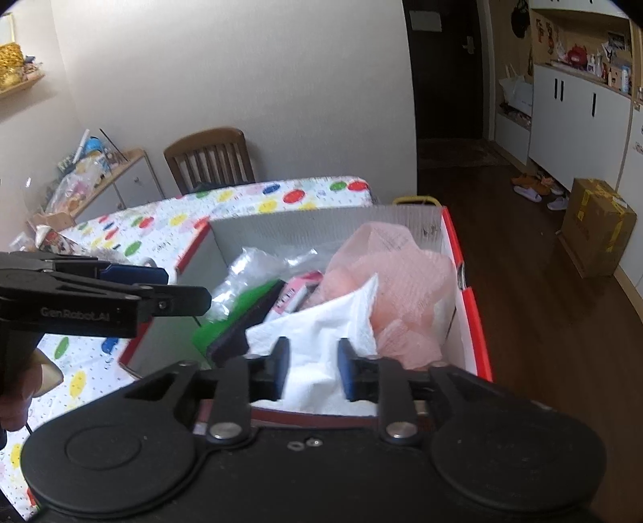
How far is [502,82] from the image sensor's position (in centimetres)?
187.0

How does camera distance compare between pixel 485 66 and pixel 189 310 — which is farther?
pixel 485 66

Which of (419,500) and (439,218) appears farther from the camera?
(439,218)

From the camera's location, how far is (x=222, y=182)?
1.326m

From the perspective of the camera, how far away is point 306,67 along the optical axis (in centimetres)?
99.4

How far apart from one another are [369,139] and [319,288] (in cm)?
117.3

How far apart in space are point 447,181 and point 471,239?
704mm

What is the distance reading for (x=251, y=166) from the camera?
120.6cm

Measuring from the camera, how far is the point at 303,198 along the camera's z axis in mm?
566

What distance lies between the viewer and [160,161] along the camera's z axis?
50.56 inches

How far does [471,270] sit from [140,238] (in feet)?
4.472

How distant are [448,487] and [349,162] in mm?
1361

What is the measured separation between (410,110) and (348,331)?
4.093 ft

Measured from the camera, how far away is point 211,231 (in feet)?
1.159

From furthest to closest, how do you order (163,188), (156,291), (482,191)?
(482,191)
(163,188)
(156,291)

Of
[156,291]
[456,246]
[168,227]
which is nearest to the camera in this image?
[156,291]

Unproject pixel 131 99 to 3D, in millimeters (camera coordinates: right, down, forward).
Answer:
(-870, -836, 1045)

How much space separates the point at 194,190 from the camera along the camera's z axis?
4.305 ft

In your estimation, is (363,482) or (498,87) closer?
(363,482)

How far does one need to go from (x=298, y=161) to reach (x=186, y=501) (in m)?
1.368

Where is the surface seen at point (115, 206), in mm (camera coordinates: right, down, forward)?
(-843, -294, 1041)

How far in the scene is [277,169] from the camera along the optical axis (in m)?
1.316

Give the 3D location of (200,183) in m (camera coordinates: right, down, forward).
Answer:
(-0.555, -0.450, 1.335)
